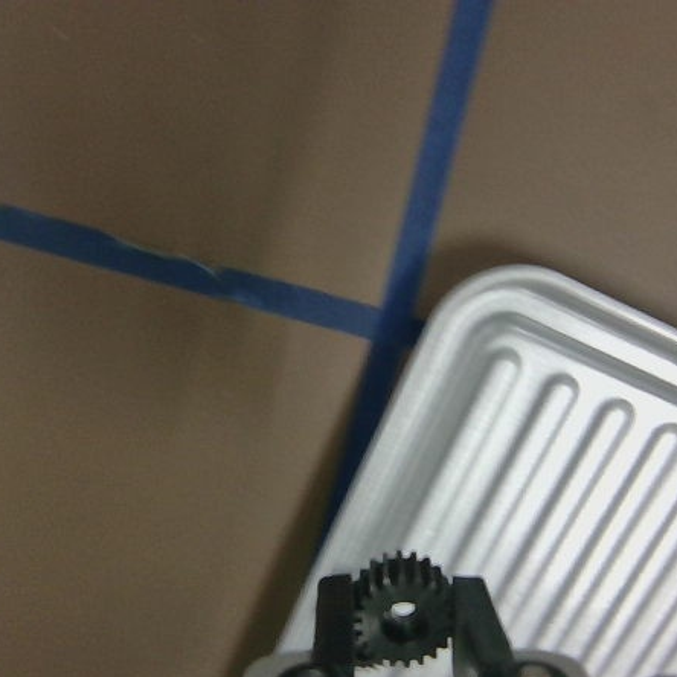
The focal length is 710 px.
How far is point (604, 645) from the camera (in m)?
0.251
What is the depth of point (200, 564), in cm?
23.6
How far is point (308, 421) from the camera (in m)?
0.223
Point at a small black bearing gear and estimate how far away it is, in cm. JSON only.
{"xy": [401, 595], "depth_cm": 14.5}
